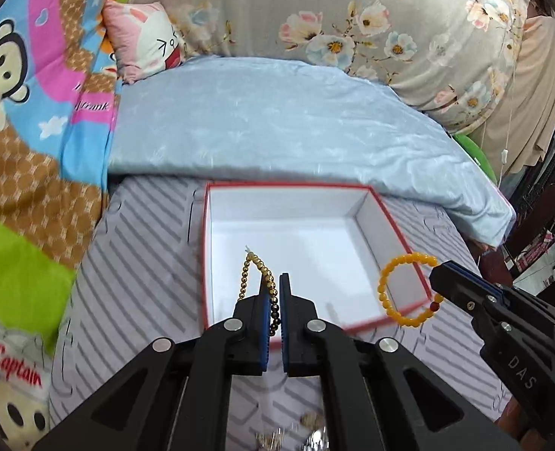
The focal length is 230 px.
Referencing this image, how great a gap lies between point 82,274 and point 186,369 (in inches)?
10.10

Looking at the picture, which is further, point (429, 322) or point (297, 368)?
point (429, 322)

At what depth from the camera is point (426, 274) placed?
30.6 centimetres

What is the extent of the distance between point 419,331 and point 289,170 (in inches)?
12.10

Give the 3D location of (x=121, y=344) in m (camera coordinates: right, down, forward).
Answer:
(-0.160, 0.125, 0.177)

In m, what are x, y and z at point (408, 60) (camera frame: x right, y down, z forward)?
(0.644, -0.799, 0.781)

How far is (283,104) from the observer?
1.784 ft

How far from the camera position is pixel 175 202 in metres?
0.317

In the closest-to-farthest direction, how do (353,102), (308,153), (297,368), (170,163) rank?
(297,368), (170,163), (308,153), (353,102)

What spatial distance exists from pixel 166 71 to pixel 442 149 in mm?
1058

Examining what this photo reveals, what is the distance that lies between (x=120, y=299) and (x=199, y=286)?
0.318 ft

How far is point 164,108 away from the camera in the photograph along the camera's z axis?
17.23 inches

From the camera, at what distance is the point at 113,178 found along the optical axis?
0.322m

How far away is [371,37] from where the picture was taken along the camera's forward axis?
726 mm

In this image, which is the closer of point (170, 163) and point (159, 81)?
point (170, 163)

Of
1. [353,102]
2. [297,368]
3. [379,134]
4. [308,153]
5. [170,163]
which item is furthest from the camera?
[353,102]

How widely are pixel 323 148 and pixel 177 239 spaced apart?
0.309 m

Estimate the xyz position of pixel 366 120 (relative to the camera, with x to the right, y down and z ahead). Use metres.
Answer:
(0.261, -0.305, 0.595)

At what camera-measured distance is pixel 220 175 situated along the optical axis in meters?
0.349

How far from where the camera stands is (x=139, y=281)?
22.9 centimetres

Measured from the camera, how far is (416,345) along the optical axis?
9.02 inches

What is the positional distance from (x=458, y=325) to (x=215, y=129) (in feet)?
1.763

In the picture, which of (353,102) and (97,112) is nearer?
(97,112)
